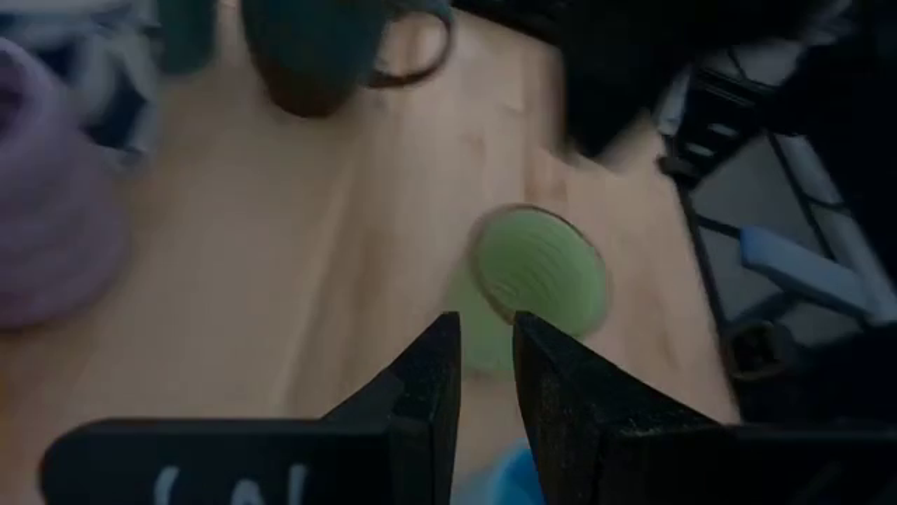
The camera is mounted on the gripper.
Prompt: If an editor dragged the two together until they overlapped, respecting occlusion by depth, which of the purple mug located at <63, 223> or the blue mug located at <313, 37> would stay fully visible?
Response: the purple mug

Prompt: A guess about which side of the purple mug located at <63, 223> the blue mug located at <313, 37> is on turned out incorrect. Which side was guessed, right or left?
Response: left

Prompt: Where would the purple mug located at <63, 223> land, top or bottom, once the image is given a quarter-turn counterclockwise?
Response: bottom

Prompt: If the two were slid sideways, each keeping its distance from the camera, until they overlapped in the picture, which of the blue mug located at <313, 37> or the purple mug located at <63, 223> would be partly hidden?
Response: the blue mug

Prompt: Which side of the photo, top or bottom, should a crop start from so that the blue mug located at <313, 37> disappears before the purple mug located at <63, 223>?
Response: top

Prompt: When a scanner sweeps this picture from top to bottom, does it reach the blue mug located at <313, 37> later than the purple mug located at <63, 223>?
Response: no

